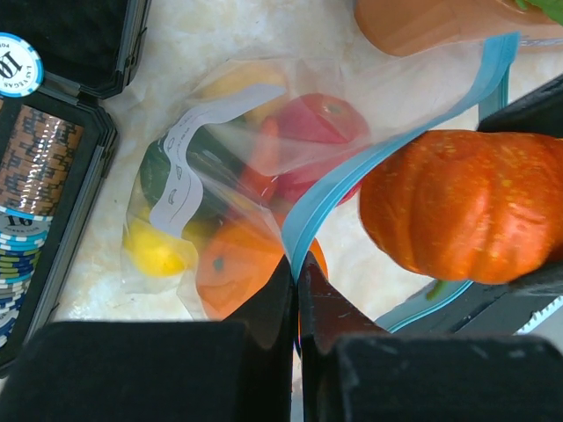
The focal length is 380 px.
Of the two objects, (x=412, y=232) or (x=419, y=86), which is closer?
(x=412, y=232)

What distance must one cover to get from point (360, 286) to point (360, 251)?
3.7 centimetres

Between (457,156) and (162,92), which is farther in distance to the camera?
(162,92)

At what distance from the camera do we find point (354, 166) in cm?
12.5

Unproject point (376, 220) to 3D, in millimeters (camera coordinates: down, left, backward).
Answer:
(3, -34, -132)

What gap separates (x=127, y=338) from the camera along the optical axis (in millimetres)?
34

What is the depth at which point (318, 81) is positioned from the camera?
0.364m

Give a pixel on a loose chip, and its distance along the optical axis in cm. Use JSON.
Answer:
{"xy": [7, 63], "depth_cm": 25.6}

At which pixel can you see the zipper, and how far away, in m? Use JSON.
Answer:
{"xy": [361, 168], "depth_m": 0.122}

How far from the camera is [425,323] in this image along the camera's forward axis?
416mm

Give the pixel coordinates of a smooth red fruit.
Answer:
(325, 123)

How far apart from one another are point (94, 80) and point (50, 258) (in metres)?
0.133

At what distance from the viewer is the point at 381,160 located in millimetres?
122

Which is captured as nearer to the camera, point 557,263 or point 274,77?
point 557,263

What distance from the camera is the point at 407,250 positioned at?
0.125m

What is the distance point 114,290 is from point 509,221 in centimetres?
32.5

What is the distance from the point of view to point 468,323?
0.425m

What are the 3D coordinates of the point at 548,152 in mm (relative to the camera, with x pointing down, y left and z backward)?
(-18, -83, -114)

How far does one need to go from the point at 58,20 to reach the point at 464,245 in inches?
11.39

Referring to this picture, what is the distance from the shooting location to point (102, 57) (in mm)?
274

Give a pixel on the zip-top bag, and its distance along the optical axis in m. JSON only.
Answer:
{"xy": [298, 76], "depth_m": 0.358}
